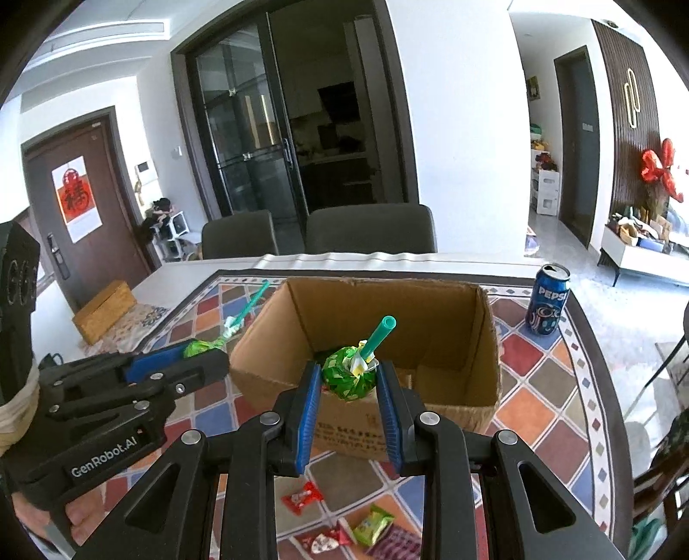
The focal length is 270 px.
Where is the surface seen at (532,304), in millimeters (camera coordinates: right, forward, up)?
(297, 353, -13)

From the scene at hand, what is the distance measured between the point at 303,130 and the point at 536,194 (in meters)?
3.208

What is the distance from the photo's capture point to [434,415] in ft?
0.254

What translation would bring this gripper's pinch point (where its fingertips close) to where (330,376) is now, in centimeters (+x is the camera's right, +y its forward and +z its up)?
(-0.9, -1.6, 0.2)

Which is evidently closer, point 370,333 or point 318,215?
point 370,333

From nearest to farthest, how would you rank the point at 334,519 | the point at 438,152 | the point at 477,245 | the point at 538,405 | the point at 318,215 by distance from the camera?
the point at 334,519 < the point at 538,405 < the point at 318,215 < the point at 438,152 < the point at 477,245

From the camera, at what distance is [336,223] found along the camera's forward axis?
28.90 inches

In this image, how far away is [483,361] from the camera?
21.9cm

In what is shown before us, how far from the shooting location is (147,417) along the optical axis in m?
0.067

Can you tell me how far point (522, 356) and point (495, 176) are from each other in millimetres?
1109

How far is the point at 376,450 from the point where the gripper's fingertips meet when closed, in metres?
0.157

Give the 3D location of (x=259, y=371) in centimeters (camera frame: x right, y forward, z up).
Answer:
(-9.7, 27.1, -8.2)

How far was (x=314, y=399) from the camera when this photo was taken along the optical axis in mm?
97

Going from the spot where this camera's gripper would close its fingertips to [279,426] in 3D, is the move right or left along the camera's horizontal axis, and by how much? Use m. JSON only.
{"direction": "left", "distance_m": 0.023}

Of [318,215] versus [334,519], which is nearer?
[334,519]

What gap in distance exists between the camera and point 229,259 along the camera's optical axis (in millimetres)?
863

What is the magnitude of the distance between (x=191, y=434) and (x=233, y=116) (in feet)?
6.501

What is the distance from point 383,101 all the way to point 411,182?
0.512 metres

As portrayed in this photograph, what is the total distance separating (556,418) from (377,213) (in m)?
0.625

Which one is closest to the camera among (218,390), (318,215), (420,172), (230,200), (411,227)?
(218,390)

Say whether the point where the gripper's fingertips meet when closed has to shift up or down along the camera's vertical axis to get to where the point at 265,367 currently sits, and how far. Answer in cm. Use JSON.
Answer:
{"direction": "down", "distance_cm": 4.3}

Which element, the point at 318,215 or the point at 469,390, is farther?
the point at 318,215

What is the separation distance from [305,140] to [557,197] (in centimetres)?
343.3

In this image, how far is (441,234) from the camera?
1.356 meters

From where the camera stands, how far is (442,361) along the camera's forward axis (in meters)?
0.331

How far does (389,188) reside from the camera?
1.514 m

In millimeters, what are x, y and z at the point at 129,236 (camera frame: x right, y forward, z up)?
(-1931, 1715, 533)
